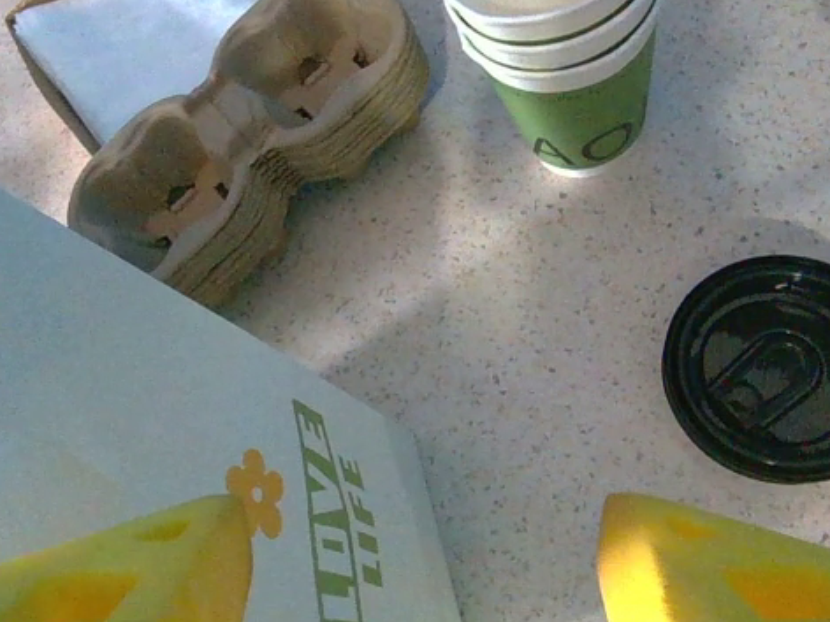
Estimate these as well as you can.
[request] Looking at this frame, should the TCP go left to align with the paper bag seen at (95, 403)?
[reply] Yes.
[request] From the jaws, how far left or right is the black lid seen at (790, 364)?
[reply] 15.4 centimetres right.
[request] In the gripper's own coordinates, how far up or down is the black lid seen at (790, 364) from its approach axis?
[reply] 8.6 centimetres down.
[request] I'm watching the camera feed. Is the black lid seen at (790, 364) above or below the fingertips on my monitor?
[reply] Above.
